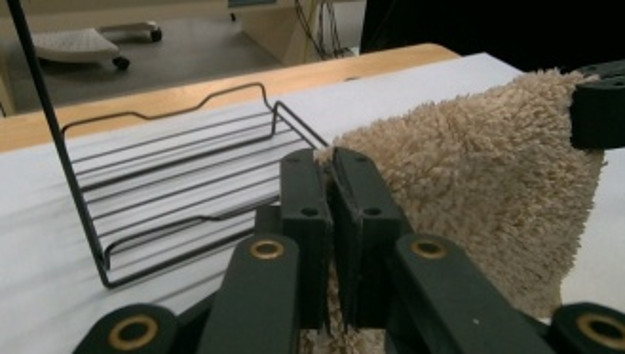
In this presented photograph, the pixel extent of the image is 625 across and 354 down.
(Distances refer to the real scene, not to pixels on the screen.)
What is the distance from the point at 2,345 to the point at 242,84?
398 millimetres

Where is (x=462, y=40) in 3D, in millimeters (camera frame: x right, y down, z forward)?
(540, -494, 1514)

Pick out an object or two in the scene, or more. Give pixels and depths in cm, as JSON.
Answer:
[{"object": "towel", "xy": [485, 168], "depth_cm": 12.6}]

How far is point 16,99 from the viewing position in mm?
1420

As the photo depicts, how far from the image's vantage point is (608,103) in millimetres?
140

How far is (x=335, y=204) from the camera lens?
3.70 inches

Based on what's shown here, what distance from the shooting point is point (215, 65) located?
184.7 centimetres

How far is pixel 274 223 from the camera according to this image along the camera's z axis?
3.40 inches

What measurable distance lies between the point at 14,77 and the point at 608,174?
6.168 feet

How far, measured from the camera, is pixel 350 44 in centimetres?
194.5

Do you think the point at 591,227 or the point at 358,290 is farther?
the point at 591,227

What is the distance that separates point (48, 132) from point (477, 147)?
0.439 metres

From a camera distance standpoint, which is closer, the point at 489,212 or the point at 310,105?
the point at 489,212

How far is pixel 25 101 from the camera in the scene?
1413 millimetres

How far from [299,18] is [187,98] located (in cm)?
133.6

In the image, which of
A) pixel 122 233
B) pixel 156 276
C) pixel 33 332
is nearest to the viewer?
pixel 33 332

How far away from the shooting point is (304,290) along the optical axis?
0.081 meters

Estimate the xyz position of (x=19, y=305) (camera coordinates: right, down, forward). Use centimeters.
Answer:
(-18.8, 8.2, 25.3)
